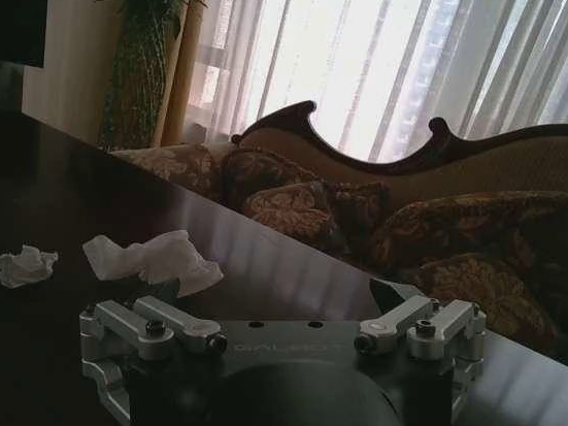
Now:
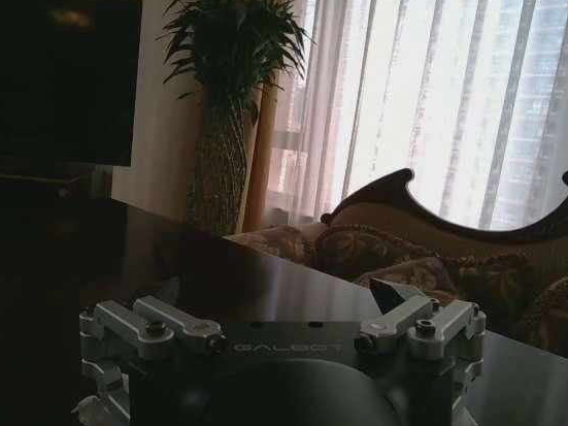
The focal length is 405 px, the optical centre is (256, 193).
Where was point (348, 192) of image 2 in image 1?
[263, 114]
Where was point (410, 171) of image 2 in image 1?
[313, 103]
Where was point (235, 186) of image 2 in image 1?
[153, 99]
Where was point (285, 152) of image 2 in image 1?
[207, 68]
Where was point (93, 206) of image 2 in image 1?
[2, 122]
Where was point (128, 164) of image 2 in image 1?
[40, 65]
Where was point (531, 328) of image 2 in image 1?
[379, 241]
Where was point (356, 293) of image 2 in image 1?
[207, 209]
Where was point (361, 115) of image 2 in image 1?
[282, 40]
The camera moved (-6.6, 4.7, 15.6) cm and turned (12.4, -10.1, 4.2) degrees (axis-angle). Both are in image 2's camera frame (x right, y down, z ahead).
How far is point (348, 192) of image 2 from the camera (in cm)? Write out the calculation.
Match in image 1: (263, 114)
Lens distortion: small
Corrected for the turn = (263, 114) rotated by (-12.4, 10.1, -4.2) degrees = (332, 199)
Disparity in x = 332 - 348 = -16 px
Pixels from centre = 332 - 256 = 76 px
Depth = (focal length * move right - pixels from centre * move ahead) / disparity = (405 * (-6.6) - 76 * 15.6) / (-16) = (-2673 - 1185.6) / (-16) = -3858.6 / (-16) = 241.2 cm
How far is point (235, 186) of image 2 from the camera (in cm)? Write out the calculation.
Match in image 1: (153, 99)
Lens distortion: small
Corrected for the turn = (153, 99) rotated by (-12.4, 10.1, -4.2) degrees = (225, 195)
Disparity in x = 225 - 235 = -10 px
Pixels from centre = 225 - 256 = -31 px
Depth = (focal length * move right - pixels from centre * move ahead) / disparity = (405 * (-6.6) - (-31) * 15.6) / (-10) = (-2673 - (-483.6)) / (-10) = -2189.4 / (-10) = 218.9 cm
